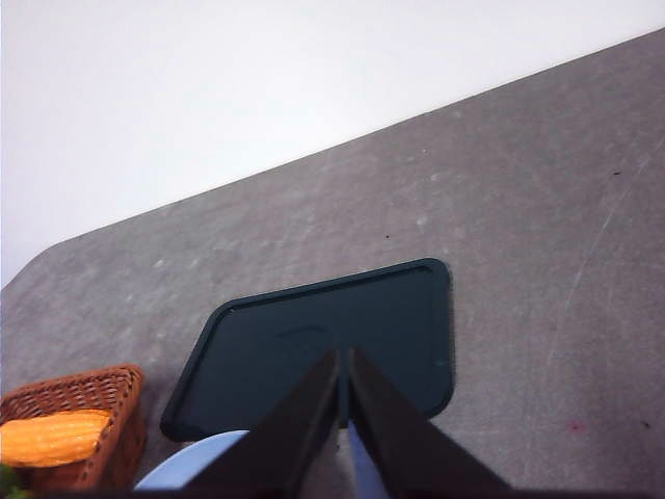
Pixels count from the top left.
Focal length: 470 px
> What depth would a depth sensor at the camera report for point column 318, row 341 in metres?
0.422 metres.
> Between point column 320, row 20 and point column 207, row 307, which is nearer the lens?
Point column 207, row 307.
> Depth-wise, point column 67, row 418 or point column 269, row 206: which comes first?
Point column 67, row 418.
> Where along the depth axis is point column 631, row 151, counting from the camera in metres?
0.452 metres.
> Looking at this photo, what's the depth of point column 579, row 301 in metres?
0.349 metres.
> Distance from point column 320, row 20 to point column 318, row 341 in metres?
0.464 metres.
